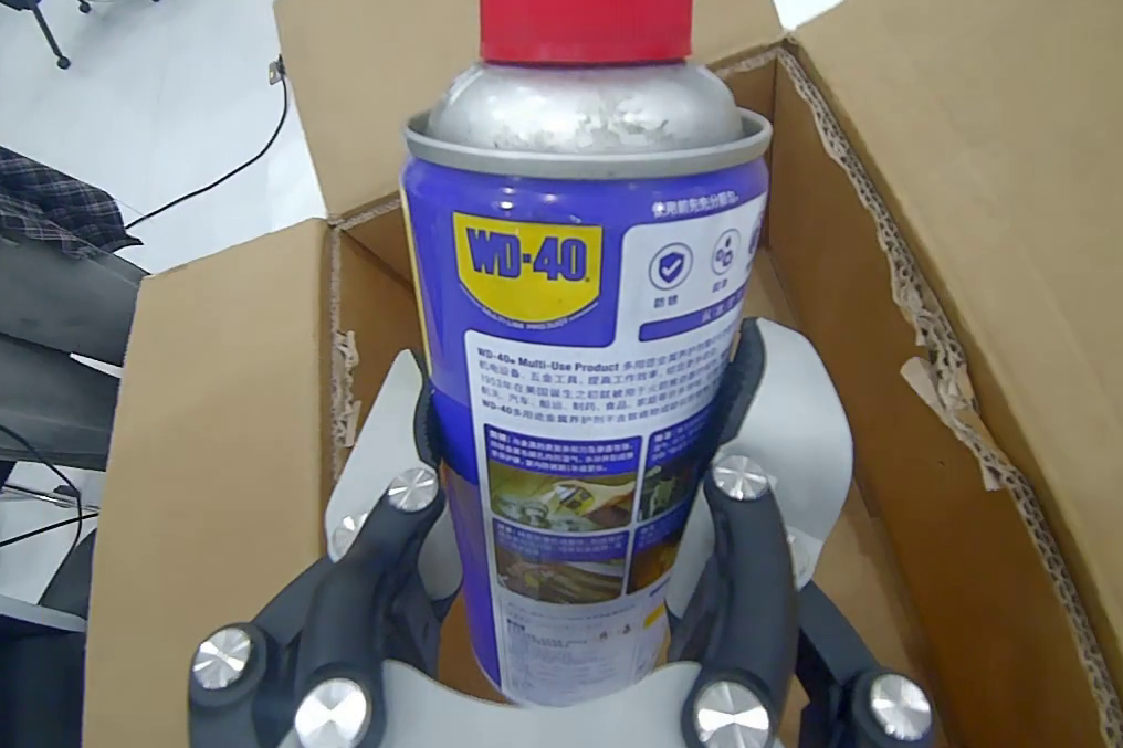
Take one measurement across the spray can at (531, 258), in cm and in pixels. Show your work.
Real span ≈ 5.8 cm
Opposite edges: (411, 247), (748, 278)
Span in the image = sqrt((748 - 411)^2 + (278 - 247)^2) = 338 px
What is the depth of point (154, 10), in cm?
210.3
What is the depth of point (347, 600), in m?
0.072
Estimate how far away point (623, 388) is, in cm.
8.8
